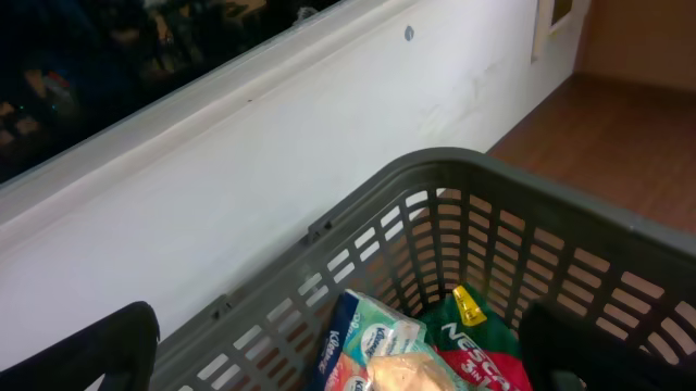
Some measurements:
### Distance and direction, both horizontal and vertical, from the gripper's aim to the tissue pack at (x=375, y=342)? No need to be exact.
26 mm to the right, 197 mm down

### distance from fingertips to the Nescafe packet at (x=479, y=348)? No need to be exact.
374 mm

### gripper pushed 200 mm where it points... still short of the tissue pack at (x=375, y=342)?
Nope

